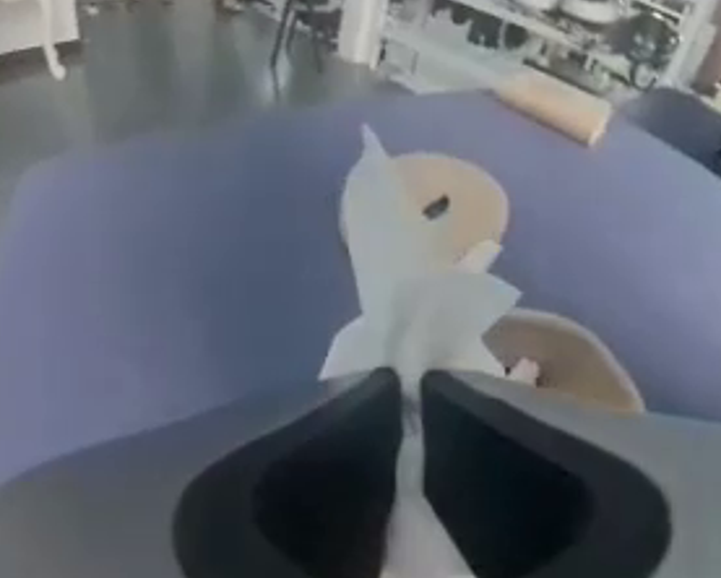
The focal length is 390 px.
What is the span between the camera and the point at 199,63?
7.592ft

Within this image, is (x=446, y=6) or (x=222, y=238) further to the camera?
(x=446, y=6)

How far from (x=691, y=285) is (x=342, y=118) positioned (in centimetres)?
54.3

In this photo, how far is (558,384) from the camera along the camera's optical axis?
25.2 cm

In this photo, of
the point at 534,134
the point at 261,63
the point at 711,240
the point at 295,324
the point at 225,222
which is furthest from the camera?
the point at 261,63

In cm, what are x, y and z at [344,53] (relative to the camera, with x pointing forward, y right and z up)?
(264.8, -15.6, 179.0)

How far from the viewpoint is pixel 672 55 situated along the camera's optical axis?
1288 mm

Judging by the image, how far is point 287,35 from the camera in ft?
9.196

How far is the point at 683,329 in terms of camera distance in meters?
0.353

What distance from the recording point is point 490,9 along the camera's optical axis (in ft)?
5.786

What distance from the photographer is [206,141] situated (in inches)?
18.13

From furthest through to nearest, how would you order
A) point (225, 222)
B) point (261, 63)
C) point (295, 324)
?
point (261, 63) > point (225, 222) > point (295, 324)

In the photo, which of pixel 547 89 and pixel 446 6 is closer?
pixel 547 89

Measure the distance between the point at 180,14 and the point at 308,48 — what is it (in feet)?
4.751

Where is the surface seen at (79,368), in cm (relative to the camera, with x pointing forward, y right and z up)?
(26.3, -20.1, -6.6)

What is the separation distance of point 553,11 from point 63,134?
2.642 meters

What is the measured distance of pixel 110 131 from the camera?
5.518ft

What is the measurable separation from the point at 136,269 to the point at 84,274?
46mm

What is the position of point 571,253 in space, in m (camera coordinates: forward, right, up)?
(0.418, 0.243, 0.032)

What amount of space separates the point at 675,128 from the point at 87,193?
129.1cm

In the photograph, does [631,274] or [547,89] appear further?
[547,89]

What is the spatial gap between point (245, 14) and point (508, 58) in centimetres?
266.1

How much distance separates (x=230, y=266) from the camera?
345mm
